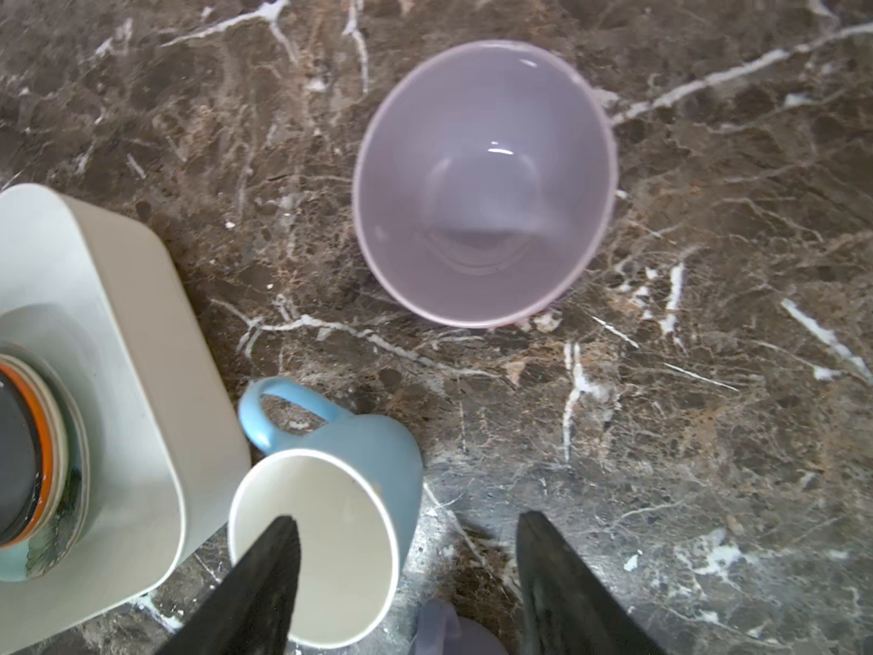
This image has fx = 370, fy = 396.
How far does the bowl at pixel <483, 180> lie from the point of view of this shot? Use a full sentence.
Answer: Measured from the camera, the bowl at pixel <483, 180> is 20.6 centimetres away.
Can I get the width of the bowl at pixel <483, 180>? Use a full sentence.
Answer: To fit around the bowl at pixel <483, 180>, the fingers should spread 11.4 centimetres.
